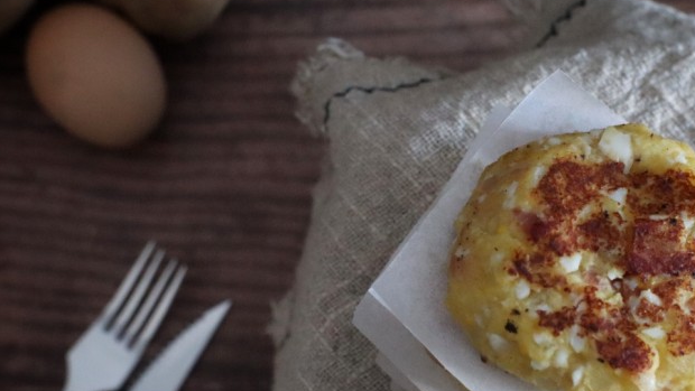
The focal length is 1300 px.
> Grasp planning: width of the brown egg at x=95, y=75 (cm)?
4.5 cm.
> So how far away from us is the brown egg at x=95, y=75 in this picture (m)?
0.471 m.
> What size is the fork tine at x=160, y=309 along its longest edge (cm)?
3.7 cm.
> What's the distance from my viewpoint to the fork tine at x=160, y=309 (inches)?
19.5 in.
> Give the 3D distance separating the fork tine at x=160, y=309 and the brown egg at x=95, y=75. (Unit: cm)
9.1 cm.
